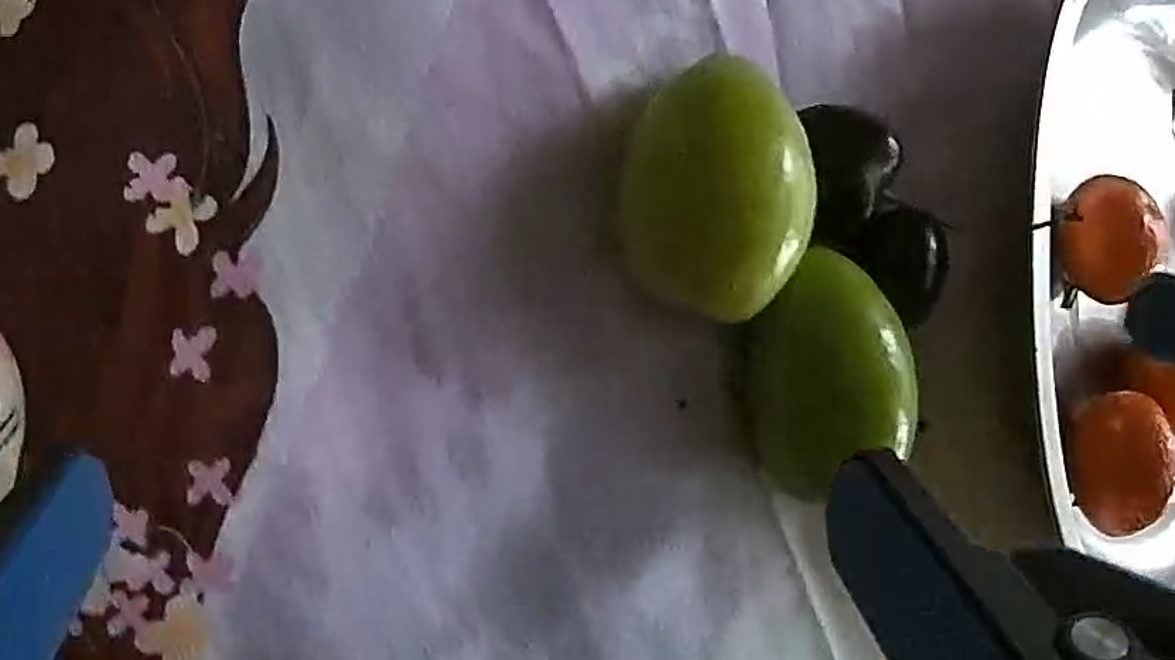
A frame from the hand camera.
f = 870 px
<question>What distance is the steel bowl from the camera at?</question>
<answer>25.2 cm.</answer>
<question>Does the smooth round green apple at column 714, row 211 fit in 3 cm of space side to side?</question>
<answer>No.</answer>
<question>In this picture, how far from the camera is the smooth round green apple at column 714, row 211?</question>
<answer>17.3 cm.</answer>
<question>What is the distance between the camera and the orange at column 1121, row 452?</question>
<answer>19.4 cm.</answer>
